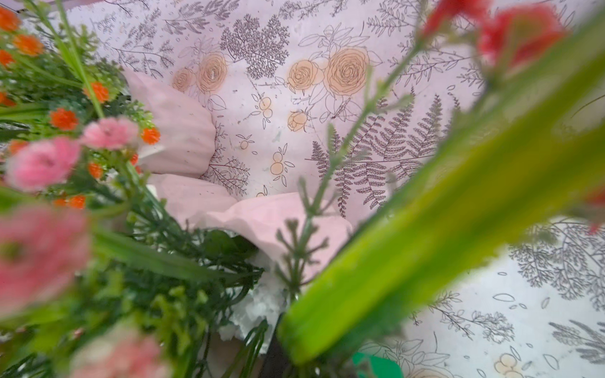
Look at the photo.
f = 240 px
[INFO] distant one of the spot at pixel 280,323, the spot at pixel 399,354: The spot at pixel 399,354.
[INFO] depth order the spot at pixel 163,58 vs the spot at pixel 314,110 - farther: The spot at pixel 163,58.
[INFO] the spot at pixel 150,52 depth: 30.2cm.
[INFO] camera range to the spot at pixel 403,40: 19.2cm.
[INFO] the spot at pixel 566,246 distance to camera: 14.6cm.
[INFO] the spot at pixel 150,52 to the spot at pixel 314,110 straight line: 23.6cm.
[INFO] Euclidean the spot at pixel 280,323–the spot at pixel 163,58: 32.4cm.
